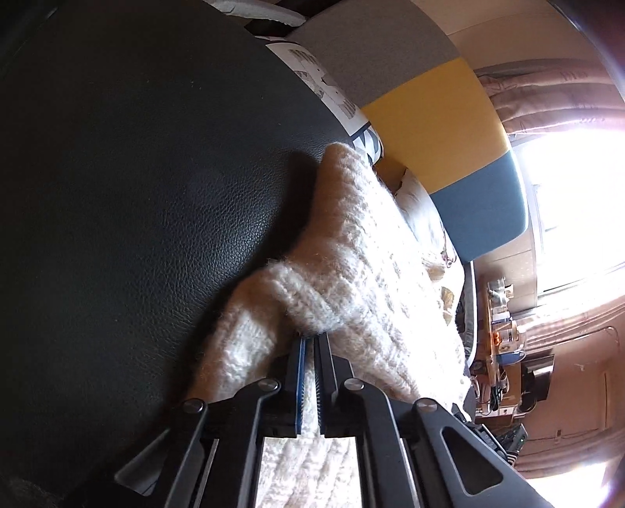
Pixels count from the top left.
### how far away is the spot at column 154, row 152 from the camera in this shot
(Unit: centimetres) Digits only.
10.6

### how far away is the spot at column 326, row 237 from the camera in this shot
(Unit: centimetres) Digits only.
14.4

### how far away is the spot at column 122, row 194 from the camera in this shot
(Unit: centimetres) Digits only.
9.2

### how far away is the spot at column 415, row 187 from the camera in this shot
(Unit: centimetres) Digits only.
67.1

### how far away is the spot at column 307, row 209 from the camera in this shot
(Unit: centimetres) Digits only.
18.5

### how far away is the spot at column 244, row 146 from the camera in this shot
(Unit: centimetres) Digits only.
15.5

